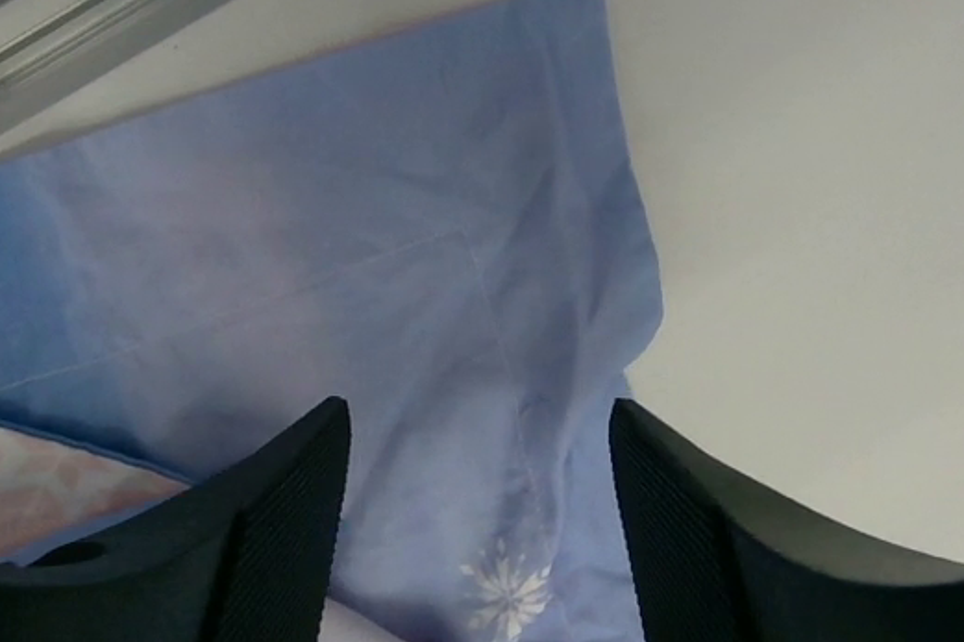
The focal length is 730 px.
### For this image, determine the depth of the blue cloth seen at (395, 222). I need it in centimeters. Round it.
18 centimetres.

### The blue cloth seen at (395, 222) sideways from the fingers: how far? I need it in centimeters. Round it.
2 centimetres to the left.

